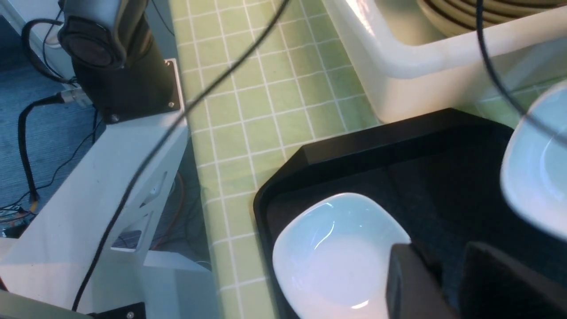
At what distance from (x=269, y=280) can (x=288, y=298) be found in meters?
0.034

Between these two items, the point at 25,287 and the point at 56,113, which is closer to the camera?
the point at 25,287

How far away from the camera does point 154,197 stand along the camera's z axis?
47.5 centimetres

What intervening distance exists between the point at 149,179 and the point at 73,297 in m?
0.137

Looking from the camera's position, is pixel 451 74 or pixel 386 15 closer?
pixel 451 74

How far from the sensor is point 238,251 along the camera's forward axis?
0.381 meters

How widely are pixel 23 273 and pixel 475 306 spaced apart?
1.429 ft

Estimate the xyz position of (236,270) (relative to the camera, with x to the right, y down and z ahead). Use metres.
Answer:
(-0.043, 0.098, 0.374)

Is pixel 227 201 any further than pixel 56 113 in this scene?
No

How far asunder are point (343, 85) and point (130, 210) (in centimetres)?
27.4

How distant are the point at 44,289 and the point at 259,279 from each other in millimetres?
216

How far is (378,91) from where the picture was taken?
37.2 centimetres

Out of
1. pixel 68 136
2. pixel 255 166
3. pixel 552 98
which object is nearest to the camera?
pixel 552 98

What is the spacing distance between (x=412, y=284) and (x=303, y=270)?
0.270m

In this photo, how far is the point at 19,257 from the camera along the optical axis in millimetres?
412

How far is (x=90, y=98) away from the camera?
0.422 metres

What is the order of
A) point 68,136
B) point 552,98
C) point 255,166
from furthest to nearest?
point 68,136, point 255,166, point 552,98

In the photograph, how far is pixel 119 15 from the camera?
0.334m

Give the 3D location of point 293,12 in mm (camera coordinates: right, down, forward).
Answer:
(14, -190, 502)

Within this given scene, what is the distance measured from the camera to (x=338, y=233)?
370mm

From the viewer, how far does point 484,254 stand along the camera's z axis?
108 millimetres

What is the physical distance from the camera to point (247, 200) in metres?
0.401

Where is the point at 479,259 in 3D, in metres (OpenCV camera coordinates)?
(0.053, 0.026, 0.109)
